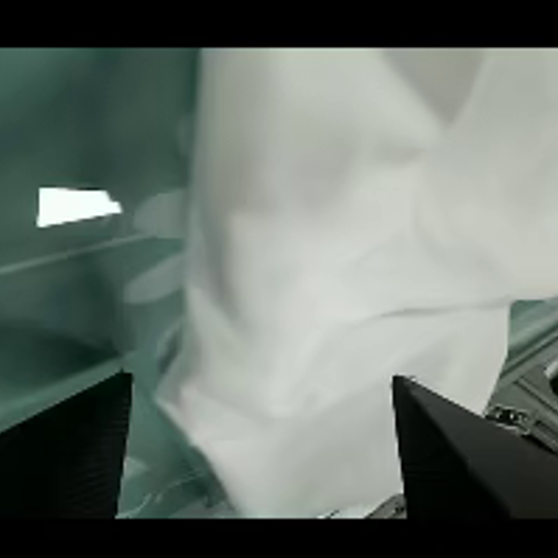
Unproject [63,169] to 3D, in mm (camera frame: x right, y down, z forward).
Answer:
(-42, -22, 132)

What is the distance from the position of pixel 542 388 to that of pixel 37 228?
1.318ft

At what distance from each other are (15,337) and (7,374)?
11 mm

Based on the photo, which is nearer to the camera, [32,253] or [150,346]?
[32,253]

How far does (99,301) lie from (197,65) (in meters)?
0.06

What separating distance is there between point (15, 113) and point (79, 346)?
0.210 feet

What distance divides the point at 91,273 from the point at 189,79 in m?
0.05

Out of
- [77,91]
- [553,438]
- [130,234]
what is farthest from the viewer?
[553,438]

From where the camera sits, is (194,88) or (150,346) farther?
(150,346)

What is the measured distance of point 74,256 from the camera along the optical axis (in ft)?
0.48

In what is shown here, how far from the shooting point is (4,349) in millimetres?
148

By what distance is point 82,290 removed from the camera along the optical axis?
0.505 ft

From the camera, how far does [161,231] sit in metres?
0.16

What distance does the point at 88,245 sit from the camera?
5.81 inches

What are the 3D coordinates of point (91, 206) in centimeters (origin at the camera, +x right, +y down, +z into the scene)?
(-4.0, -1.5, 14.2)

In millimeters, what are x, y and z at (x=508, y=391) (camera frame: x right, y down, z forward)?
(152, 75, 447)

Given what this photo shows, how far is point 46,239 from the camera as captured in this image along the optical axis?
0.456 ft

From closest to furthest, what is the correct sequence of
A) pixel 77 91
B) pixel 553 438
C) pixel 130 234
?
pixel 77 91 → pixel 130 234 → pixel 553 438

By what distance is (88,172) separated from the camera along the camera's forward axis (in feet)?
0.45

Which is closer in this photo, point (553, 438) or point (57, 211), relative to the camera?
point (57, 211)

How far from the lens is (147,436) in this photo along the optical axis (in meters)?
0.21

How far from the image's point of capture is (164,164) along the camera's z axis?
0.15 metres

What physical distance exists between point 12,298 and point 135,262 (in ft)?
0.10
